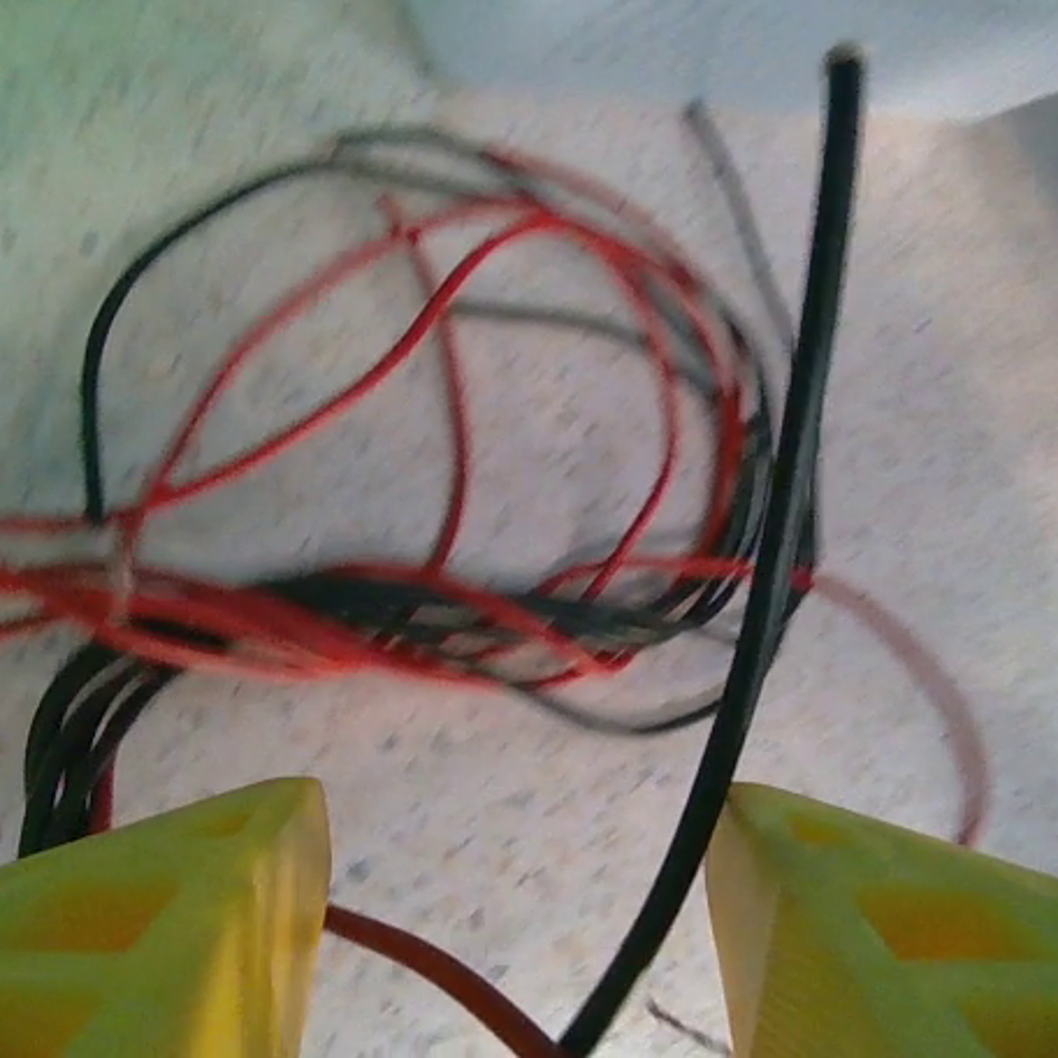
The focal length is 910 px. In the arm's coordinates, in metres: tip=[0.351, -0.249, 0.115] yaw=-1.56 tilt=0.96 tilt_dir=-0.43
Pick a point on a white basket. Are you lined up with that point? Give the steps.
White basket: pixel (975, 31)
Going straight down, the gripper lands at: (253, 834)
Offset right in the picture ~ 0.165 m
Offset up in the picture ~ 0.219 m
Picture right, in the arm's axes = (cos(yaw), sin(yaw)) = (cos(-1.56), sin(-1.56)) = (0.011, -1.000)
Picture up, in the arm's axes = (-sin(yaw), cos(yaw)) = (1.000, 0.011)
Move = offset right * picture right + offset up * picture up = 0.165 * (0.011, -1.000) + 0.219 * (1.000, 0.011) = (0.221, -0.163) m
Goal = tip + move = (0.351, -0.249) + (0.221, -0.163) = (0.572, -0.412) m
Length of the move = sqrt(0.221**2 + (-0.163)**2) = 0.275 m
Lined up (within 0.02 m)? 0.275 >= 0.02, so no
